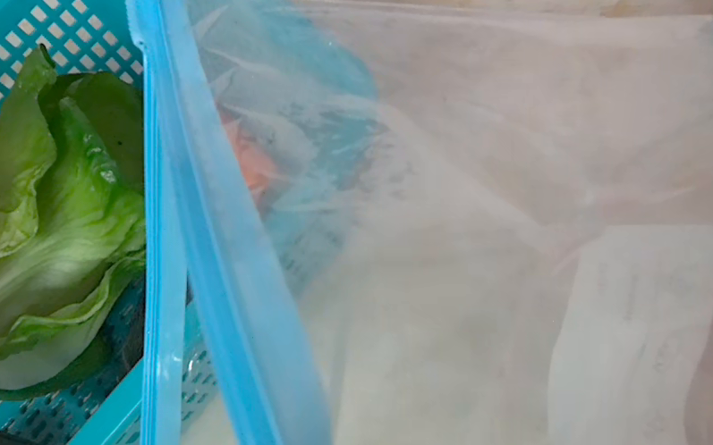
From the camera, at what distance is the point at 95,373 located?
1.027ft

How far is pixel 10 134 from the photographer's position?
0.273 metres

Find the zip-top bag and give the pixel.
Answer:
(582, 140)

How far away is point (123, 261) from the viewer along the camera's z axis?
0.900 feet

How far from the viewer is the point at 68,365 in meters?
0.295

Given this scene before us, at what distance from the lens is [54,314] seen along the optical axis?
278mm

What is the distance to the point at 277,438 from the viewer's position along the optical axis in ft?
0.228

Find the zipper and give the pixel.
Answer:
(159, 324)

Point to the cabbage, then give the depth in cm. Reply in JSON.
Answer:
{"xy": [44, 232], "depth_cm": 26.4}

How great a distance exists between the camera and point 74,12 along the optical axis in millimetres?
358

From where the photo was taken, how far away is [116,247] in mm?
269
